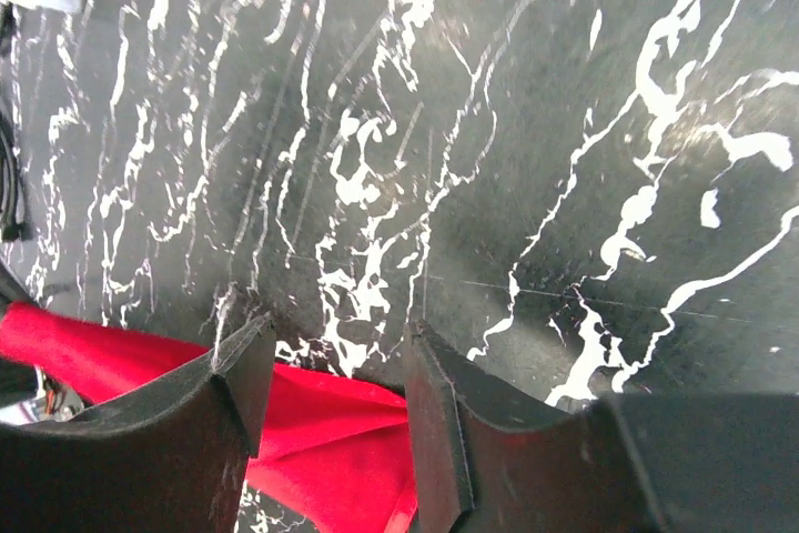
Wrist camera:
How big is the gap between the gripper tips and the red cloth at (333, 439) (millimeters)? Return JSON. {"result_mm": 104}
